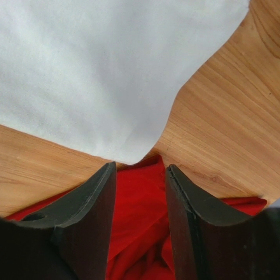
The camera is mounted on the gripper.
Does the ray from the fingers go within 0.04 meters of the red t-shirt near x=141, y=204? True or false?
False.
What advance is still needed to bring the fingertips level with the red t-shirt near x=141, y=204, in m?
0.022 meters.
